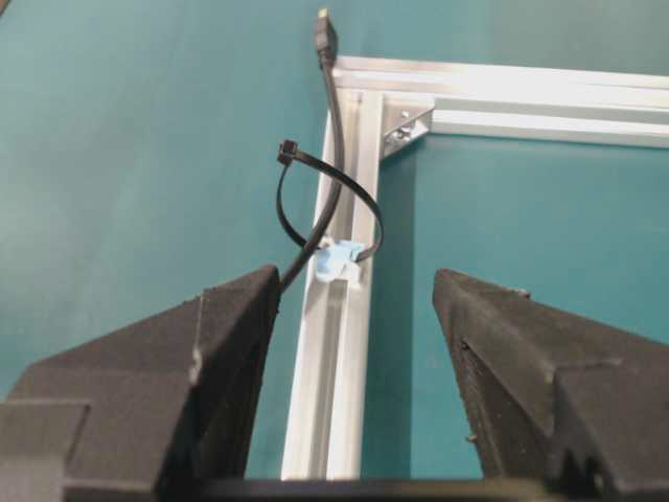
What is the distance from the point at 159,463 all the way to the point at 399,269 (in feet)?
0.938

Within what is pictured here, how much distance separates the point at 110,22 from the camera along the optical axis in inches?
19.87

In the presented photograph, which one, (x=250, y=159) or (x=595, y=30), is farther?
(x=595, y=30)

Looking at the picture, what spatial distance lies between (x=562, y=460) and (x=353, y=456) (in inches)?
7.58

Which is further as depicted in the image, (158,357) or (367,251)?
(367,251)

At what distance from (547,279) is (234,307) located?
10.35 inches

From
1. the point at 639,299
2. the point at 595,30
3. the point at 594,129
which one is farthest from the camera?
the point at 595,30

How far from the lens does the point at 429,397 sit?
30.2cm

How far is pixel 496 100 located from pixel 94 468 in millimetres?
367

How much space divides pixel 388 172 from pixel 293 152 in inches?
5.65

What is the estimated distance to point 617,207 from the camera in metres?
0.368

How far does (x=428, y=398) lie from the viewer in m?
0.301

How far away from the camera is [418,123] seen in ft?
1.288

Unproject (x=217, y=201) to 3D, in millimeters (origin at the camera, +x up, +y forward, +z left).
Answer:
(34, 389, 64)

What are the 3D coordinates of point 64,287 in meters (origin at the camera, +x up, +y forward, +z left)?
(-0.014, 0.351, 0.137)

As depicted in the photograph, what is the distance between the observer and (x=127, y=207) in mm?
385

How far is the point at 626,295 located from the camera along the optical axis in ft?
1.088

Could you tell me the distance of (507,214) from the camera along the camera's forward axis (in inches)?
14.28

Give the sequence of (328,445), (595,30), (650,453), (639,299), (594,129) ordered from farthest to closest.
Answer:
(595,30), (594,129), (639,299), (328,445), (650,453)

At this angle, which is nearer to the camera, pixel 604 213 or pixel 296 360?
pixel 296 360

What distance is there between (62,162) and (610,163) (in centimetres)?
32.4

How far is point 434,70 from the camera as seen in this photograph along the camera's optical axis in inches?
15.82

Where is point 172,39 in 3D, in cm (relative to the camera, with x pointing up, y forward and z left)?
(16.0, 49.2, 11.4)
